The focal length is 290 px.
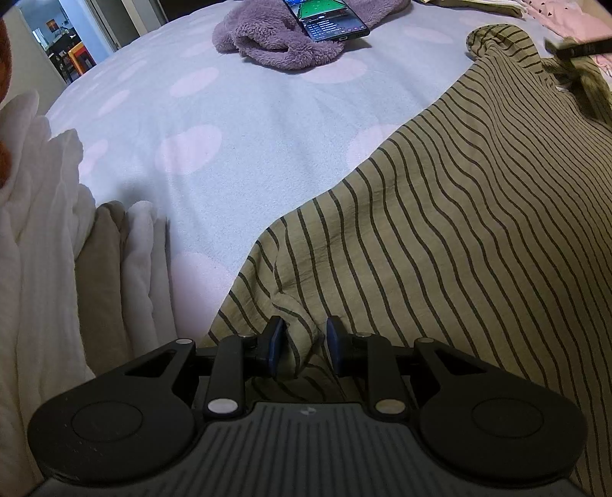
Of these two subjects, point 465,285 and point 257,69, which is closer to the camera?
point 465,285

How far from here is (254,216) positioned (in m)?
0.178

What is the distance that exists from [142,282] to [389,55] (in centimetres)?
32.3

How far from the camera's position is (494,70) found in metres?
0.187

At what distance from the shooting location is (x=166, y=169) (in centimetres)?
21.5

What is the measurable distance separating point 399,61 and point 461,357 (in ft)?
0.978

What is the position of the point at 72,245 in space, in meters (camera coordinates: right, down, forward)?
(-0.122, -0.005, 0.107)

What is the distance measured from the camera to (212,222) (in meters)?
0.181

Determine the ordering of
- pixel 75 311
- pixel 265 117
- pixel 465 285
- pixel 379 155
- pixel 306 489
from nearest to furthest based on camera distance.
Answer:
pixel 306 489
pixel 75 311
pixel 465 285
pixel 379 155
pixel 265 117

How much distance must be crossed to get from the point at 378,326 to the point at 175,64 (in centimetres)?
46.3

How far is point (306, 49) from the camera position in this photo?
236 mm

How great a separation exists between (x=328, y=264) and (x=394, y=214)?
4.7 cm

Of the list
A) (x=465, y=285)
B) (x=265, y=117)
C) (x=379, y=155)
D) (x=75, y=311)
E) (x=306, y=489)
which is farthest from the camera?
(x=265, y=117)

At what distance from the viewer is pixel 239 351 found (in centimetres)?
8.6

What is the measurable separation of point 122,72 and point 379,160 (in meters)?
0.615

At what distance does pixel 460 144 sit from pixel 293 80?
174 mm

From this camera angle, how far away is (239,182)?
0.631 ft

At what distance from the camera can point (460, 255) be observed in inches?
5.25

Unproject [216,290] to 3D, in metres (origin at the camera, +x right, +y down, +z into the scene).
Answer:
(-0.055, 0.021, 0.160)

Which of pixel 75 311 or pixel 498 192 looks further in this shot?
pixel 498 192

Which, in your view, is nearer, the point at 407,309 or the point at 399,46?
the point at 407,309

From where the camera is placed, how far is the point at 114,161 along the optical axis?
0.241 meters

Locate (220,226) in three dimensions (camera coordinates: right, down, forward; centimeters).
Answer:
(-5.9, -1.8, 17.9)
